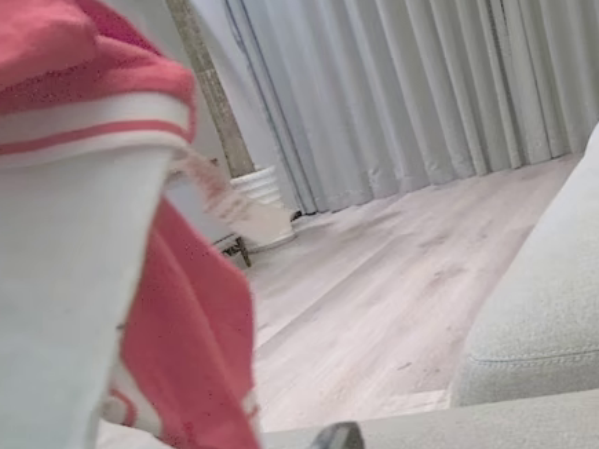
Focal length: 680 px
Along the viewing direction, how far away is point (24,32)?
0.7 feet.
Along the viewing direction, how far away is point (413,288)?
6.7 feet.
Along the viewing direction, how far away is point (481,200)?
10.0 feet.
